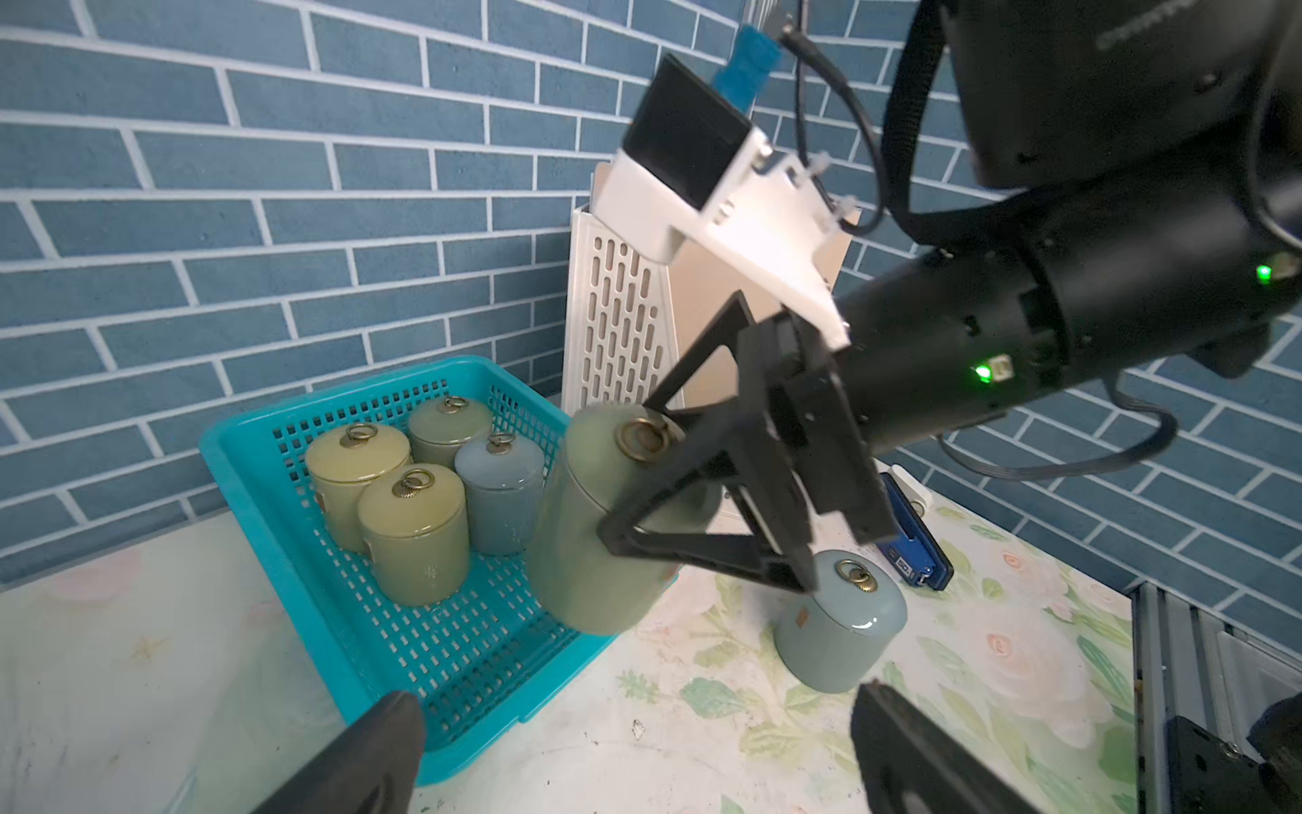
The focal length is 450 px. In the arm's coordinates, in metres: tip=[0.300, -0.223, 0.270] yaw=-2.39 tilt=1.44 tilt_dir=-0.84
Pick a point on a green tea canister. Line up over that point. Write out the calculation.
Green tea canister: at (599, 564)
Going straight down, the gripper lands: below the picture
Error right in the picture: about -0.008 m
Error up in the picture: about 0.075 m
Picture right, in the arm's axes = (cos(yaw), sin(yaw)) = (cos(-2.39), sin(-2.39)) = (-0.731, -0.683)
Picture up, in the arm's axes = (-sin(yaw), cos(yaw)) = (0.683, -0.731)
Move = error right * picture right + error up * picture up = -0.008 * (-0.731, -0.683) + 0.075 * (0.683, -0.731) = (0.057, -0.049) m
New position = tip + move = (0.300, -0.223) + (0.057, -0.049) = (0.357, -0.272) m
Length of the move = sqrt(0.057^2 + (-0.049)^2) = 0.075 m
Lined up to begin with (within 0.02 m)? 0.075 >= 0.02, so no
